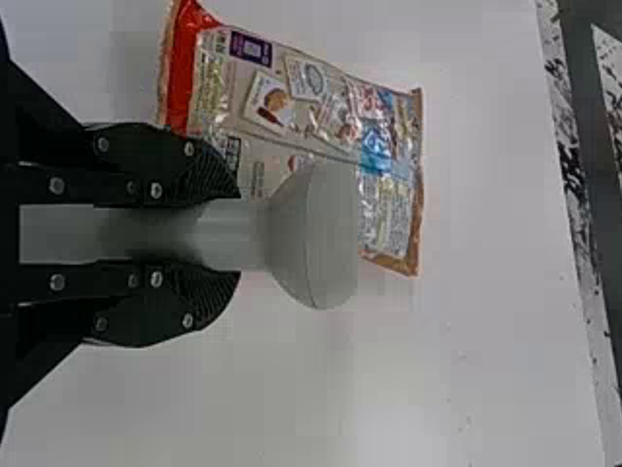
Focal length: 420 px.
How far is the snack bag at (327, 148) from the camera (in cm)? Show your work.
Actual span ≈ 20.9 cm
Opposite edges: (159, 81), (422, 187)
Span in pixels = √((422 - 159)² + (187 - 81)²) = 284 px
Depth = focal length · actual span / span in pixels = 420 · 20.9 / 284 = 30.9 cm
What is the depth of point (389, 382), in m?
0.347
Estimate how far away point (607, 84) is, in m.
2.373
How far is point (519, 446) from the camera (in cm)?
40.8
